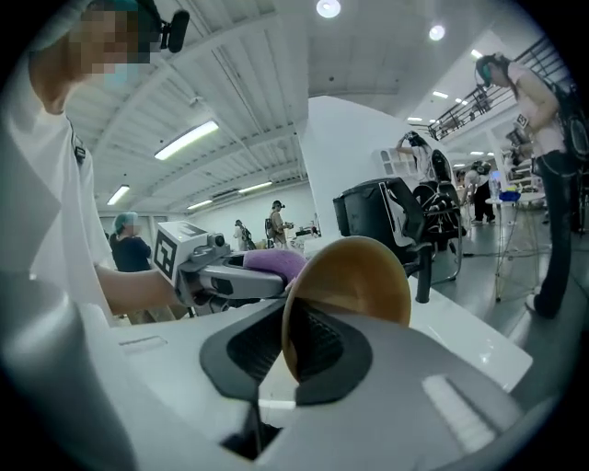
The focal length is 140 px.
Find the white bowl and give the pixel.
No white bowl in view.
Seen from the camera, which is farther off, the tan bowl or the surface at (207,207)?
The surface at (207,207).
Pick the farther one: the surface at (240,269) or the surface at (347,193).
The surface at (347,193).
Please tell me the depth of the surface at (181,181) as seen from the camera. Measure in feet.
10.4 ft.
